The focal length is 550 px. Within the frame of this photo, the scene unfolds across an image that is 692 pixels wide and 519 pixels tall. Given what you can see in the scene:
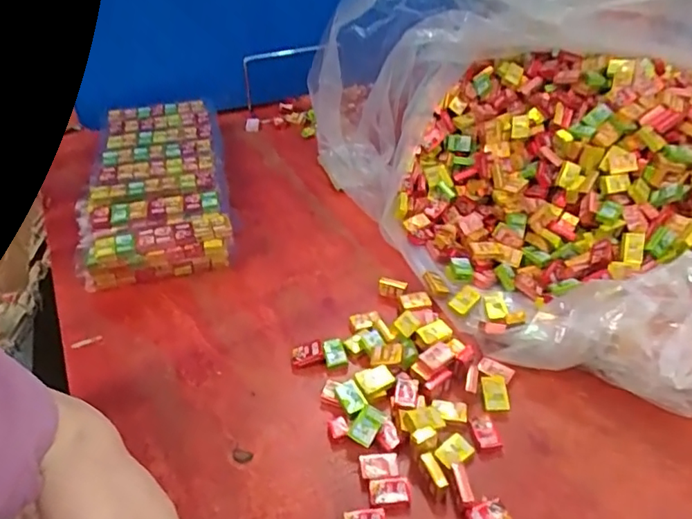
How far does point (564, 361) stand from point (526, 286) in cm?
10.3

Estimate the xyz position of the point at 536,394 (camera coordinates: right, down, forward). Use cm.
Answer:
(14.5, 10.3, 41.7)

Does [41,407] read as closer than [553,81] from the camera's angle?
Yes

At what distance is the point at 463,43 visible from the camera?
0.578 meters

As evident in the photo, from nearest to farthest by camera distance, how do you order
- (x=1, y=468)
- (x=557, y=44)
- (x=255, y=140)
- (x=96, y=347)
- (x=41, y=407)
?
(x=1, y=468), (x=41, y=407), (x=96, y=347), (x=557, y=44), (x=255, y=140)

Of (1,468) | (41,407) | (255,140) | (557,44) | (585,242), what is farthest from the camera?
(255,140)

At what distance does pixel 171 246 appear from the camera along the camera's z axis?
19.56 inches

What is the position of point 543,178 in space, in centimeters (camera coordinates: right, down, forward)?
(19.5, -8.0, 54.1)

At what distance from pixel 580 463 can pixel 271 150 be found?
51.1cm

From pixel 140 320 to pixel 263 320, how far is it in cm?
10.6

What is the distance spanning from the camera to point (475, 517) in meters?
0.338

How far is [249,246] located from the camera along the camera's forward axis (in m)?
0.560

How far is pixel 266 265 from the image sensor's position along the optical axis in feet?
1.761

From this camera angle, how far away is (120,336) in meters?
0.462

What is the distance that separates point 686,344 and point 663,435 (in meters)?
0.070

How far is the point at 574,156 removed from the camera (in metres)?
0.561

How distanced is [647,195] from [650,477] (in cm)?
27.2

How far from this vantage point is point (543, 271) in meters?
0.502

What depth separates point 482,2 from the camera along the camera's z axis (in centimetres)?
52.8

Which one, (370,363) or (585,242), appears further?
(585,242)

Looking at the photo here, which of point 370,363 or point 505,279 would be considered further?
point 505,279

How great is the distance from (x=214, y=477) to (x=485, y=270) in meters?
0.288

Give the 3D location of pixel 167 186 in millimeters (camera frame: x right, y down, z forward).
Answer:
(-183, -75, 564)
